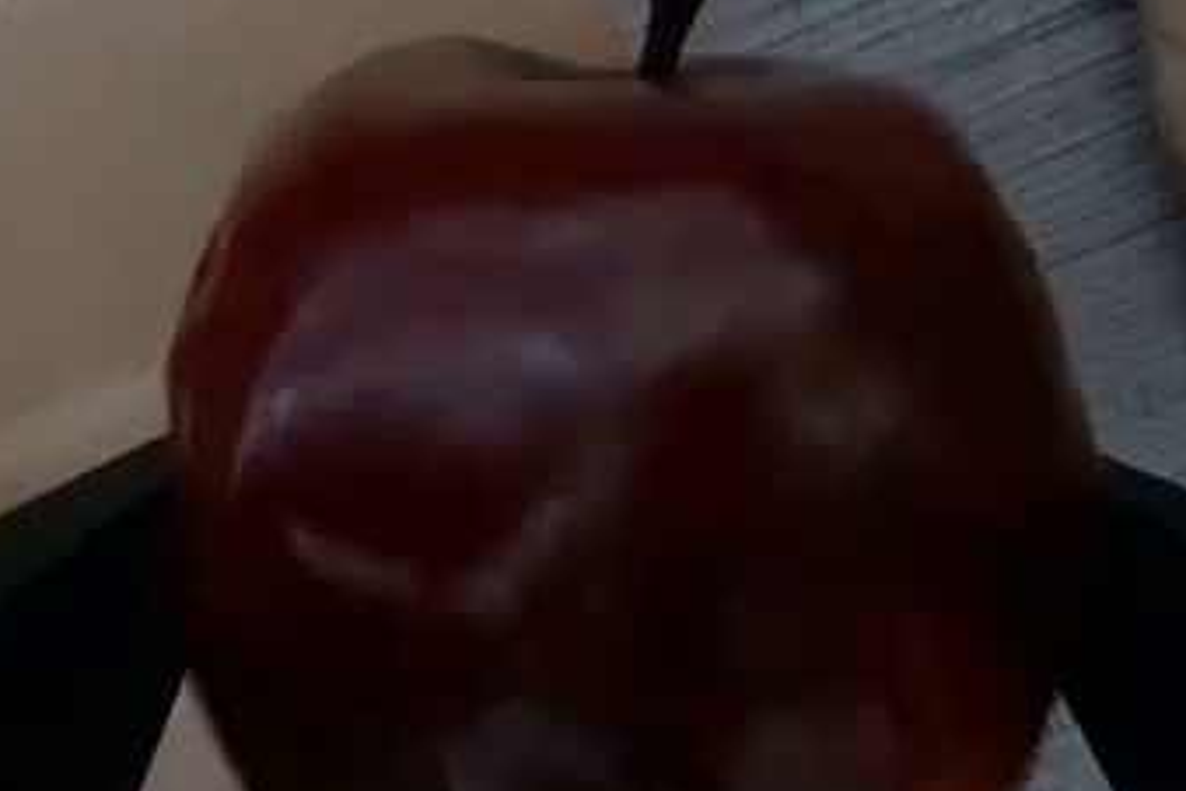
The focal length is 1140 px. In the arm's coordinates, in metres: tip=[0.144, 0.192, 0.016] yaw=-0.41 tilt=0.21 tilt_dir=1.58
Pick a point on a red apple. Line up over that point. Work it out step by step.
Red apple: at (641, 467)
Where the gripper would land: (633, 498)
Offset right in the picture ≈ 0.000 m
Offset up in the picture ≈ 0.014 m
Picture right, in the arm's axes = (cos(yaw), sin(yaw)) = (cos(-0.41), sin(-0.41)) = (0.917, -0.399)
Picture up, in the arm's axes = (-sin(yaw), cos(yaw)) = (0.399, 0.917)
Move = offset right * picture right + offset up * picture up = 0.000 * (0.917, -0.399) + 0.014 * (0.399, 0.917) = (0.006, 0.013) m
New position = tip + move = (0.144, 0.192) + (0.006, 0.013) = (0.150, 0.205) m
Length of the move = sqrt(0.006^2 + 0.013^2) = 0.014 m
Lined up to begin with (within 0.02 m)? 0.014 < 0.02, so yes
